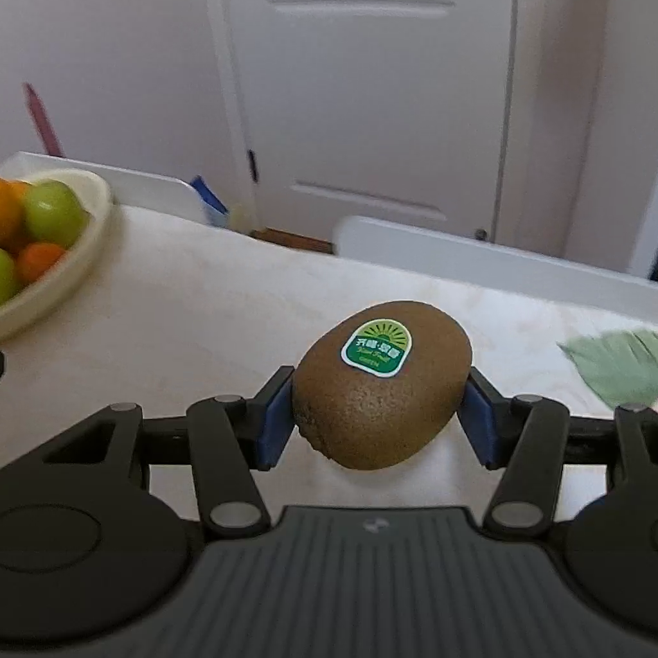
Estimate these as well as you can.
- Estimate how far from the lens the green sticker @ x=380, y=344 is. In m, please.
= 0.124
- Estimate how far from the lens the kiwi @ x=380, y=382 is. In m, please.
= 0.116
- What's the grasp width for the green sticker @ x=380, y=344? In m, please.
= 0.015
